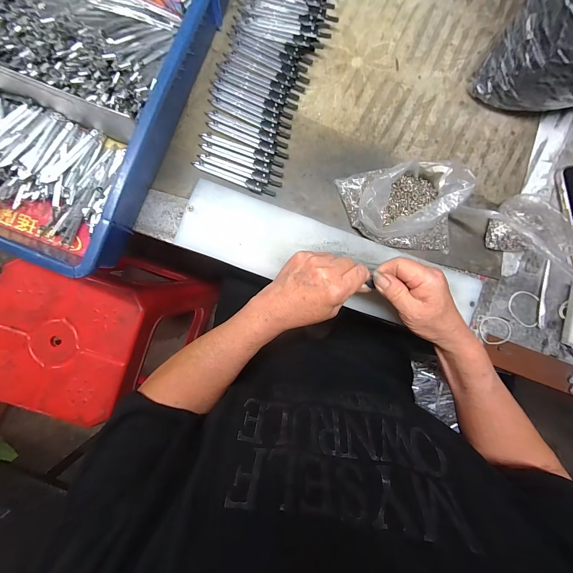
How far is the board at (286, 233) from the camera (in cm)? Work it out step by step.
Edge pixels: (185, 210), (472, 315)
True span: about 40.9 cm
Span in pixels = sqrt((472 - 185)^2 + (315 - 210)^2) = 306 px
Focal length: about 270 px
Depth = focal length * true span / span in pixels = 270 * 40.9 / 306 = 36.1 cm
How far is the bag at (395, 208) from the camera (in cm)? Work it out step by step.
Edge pixels: (334, 184), (474, 188)
True span: about 17.9 cm
Span in pixels = sqrt((474 - 334)^2 + (188 - 184)^2) = 140 px
Depth = focal length * true span / span in pixels = 270 * 17.9 / 140 = 34.5 cm
